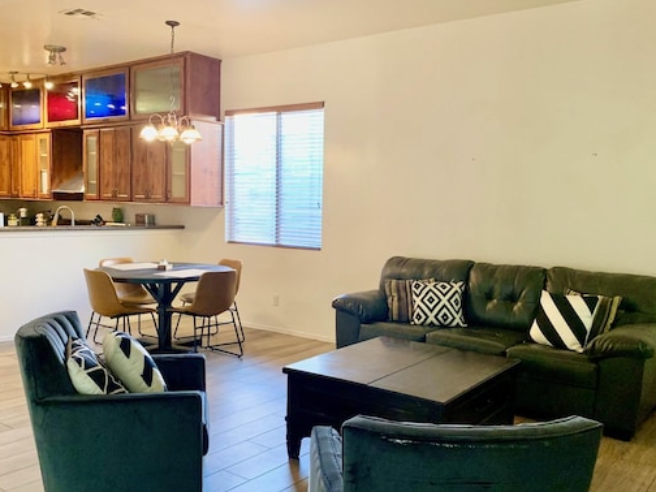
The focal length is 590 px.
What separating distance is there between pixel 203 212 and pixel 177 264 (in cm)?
138

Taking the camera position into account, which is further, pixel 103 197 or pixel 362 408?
pixel 103 197

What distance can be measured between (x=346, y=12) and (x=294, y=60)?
4.39 feet

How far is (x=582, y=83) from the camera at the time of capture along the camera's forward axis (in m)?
4.34

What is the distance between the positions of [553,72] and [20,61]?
5837 millimetres

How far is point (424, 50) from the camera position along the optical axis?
5100 millimetres

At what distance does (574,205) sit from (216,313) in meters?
2.99

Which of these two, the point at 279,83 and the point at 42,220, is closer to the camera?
the point at 279,83

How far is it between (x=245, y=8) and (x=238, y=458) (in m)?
3.40

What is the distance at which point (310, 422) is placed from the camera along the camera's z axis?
2.97 m

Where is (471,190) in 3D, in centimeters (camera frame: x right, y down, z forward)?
(120, -46, 490)

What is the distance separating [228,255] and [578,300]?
392 cm

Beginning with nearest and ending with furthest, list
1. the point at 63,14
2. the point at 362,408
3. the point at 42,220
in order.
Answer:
1. the point at 362,408
2. the point at 63,14
3. the point at 42,220

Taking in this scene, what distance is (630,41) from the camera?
4129 millimetres

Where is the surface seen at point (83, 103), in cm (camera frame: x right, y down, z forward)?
(-294, -172, 725)

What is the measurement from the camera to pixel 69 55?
6.50 metres

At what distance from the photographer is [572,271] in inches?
167

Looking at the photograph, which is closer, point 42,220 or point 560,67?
point 560,67

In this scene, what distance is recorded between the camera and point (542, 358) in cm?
367

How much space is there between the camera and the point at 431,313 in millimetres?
4455

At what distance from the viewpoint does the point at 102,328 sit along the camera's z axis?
6093mm

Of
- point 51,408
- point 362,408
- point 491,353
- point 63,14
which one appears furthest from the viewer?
point 63,14

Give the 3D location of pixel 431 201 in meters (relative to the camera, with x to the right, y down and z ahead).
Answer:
(0.90, -0.39, 5.13)
